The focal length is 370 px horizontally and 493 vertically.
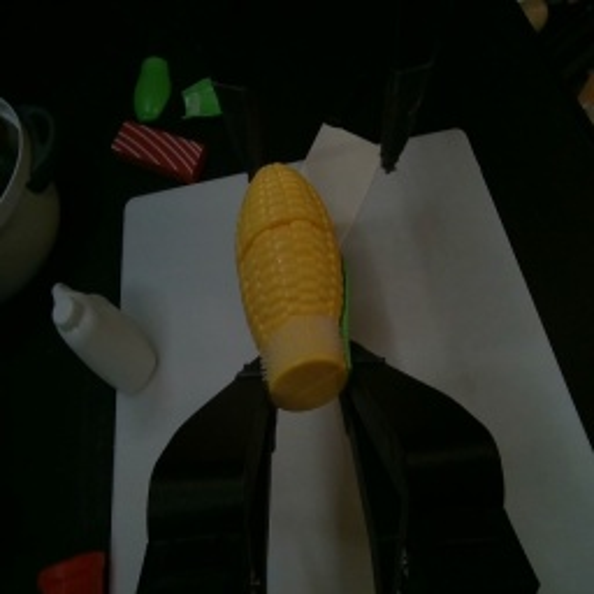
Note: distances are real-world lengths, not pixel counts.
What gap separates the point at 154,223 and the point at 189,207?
0.091ft

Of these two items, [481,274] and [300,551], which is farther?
[481,274]

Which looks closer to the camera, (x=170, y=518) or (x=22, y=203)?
(x=170, y=518)

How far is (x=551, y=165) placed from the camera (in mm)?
273

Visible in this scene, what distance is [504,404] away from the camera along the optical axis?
21.3 cm

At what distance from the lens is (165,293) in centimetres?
25.4

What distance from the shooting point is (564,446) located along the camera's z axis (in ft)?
0.667

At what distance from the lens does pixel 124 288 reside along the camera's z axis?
0.845ft

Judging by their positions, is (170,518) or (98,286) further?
(98,286)

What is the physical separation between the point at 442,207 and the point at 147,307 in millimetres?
216

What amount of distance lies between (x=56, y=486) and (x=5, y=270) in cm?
11.4

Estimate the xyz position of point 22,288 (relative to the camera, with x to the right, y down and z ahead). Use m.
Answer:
(-0.199, -0.006, 0.260)

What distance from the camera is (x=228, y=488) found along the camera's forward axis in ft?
0.232

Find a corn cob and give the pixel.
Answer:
[291,284]

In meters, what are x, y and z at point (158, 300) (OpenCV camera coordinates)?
(-0.097, 0.000, 0.252)

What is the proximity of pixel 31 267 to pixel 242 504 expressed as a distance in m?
0.263

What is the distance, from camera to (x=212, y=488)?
0.232 feet

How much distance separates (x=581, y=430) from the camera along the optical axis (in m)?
0.206
